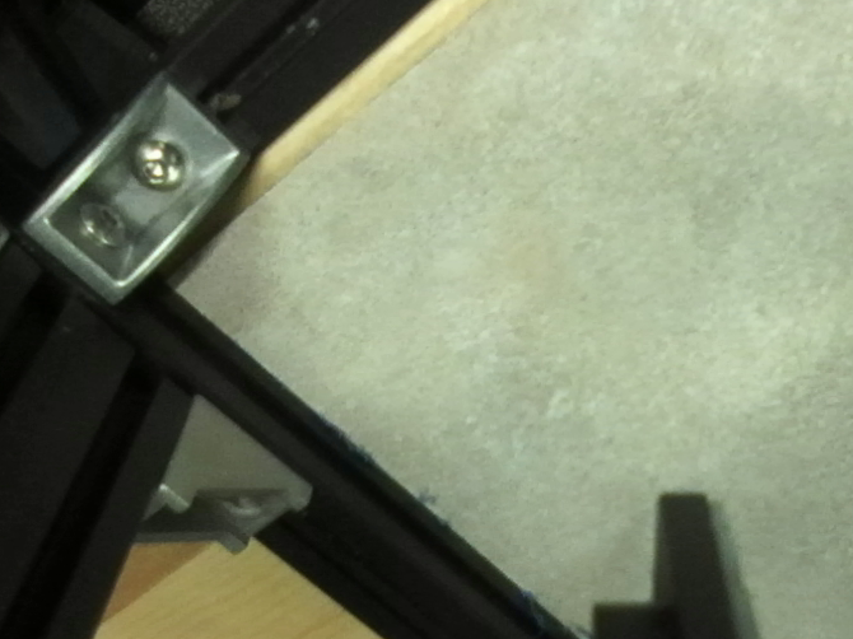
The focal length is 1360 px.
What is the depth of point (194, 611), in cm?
30.3
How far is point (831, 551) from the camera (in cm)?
28.8
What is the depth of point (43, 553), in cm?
19.3
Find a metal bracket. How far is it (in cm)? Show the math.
Location: (154, 176)
Endpoints: (68, 267), (208, 117)
Apparent size = √((208 − 68)² + (267 − 117)²) = 205 px
Actual size ≈ 3.4 cm
Distance from the camera = focal length × actual size ÷ apparent size = 1360 × 3.4 ÷ 205 = 22.6 cm
